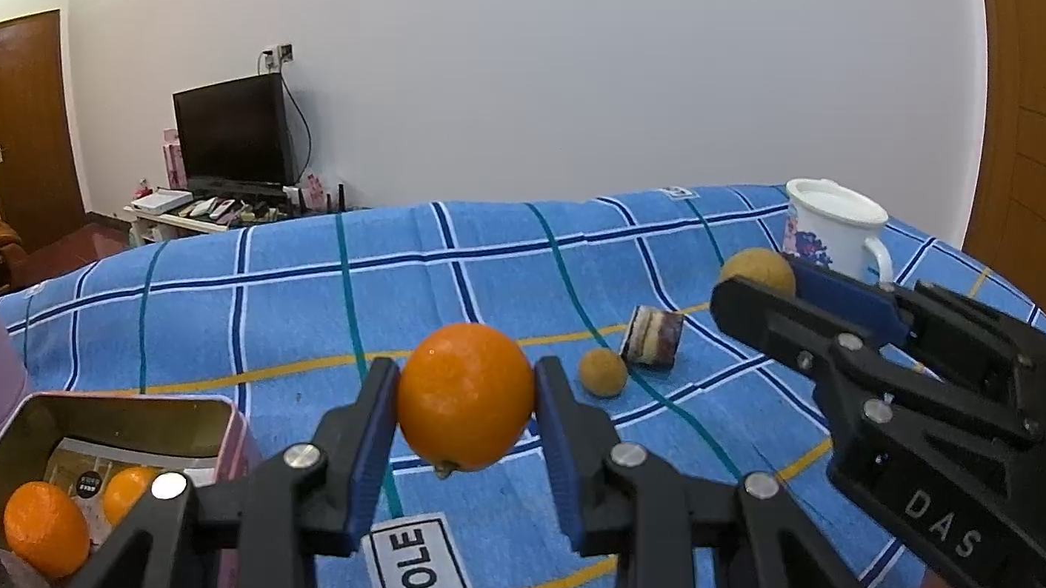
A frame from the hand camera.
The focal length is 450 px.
Would the blue checked cloth located at (266, 318) mostly fit inside a crop of the image's left half? Answer: yes
Turning the image 90 degrees counterclockwise, in which half would the blue checked cloth located at (266, 318) land, top or bottom? Answer: bottom
